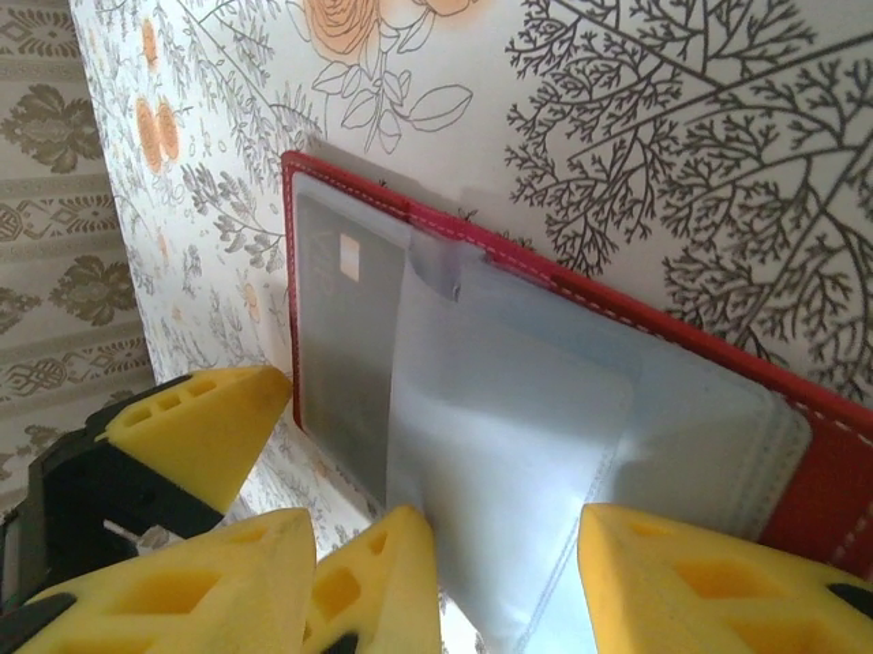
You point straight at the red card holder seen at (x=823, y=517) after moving 5 centimetres to the right and 2 centimetres up.
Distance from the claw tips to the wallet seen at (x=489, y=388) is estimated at 3 centimetres.
